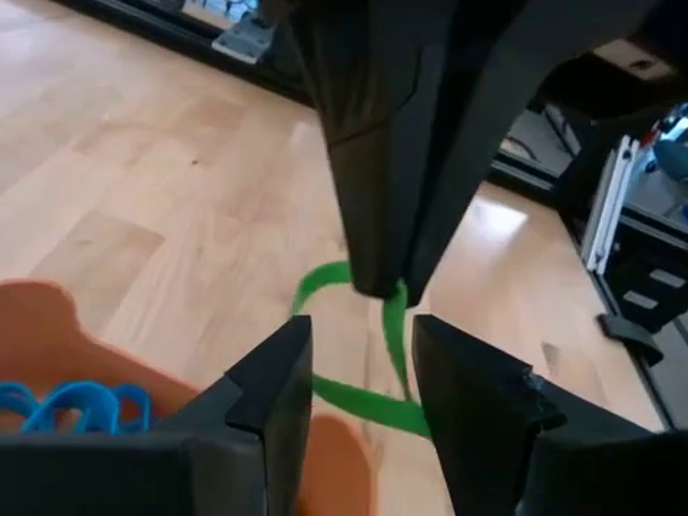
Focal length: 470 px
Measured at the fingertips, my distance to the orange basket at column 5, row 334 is 0.144 metres.
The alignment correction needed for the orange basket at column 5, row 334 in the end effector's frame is 0.129 metres to the left and 0.029 metres down.
